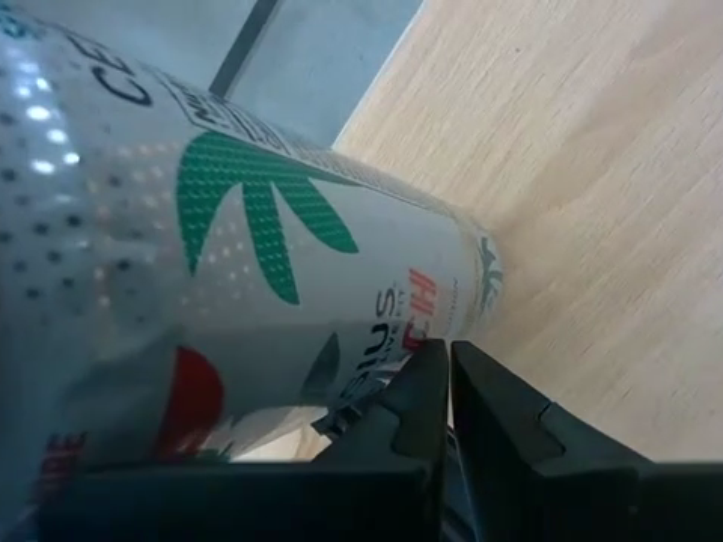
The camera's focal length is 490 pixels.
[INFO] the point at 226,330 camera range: 65 mm
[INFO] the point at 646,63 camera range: 146 mm
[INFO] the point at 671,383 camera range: 142 mm
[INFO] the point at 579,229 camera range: 156 mm
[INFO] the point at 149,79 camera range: 69 mm
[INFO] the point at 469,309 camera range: 135 mm
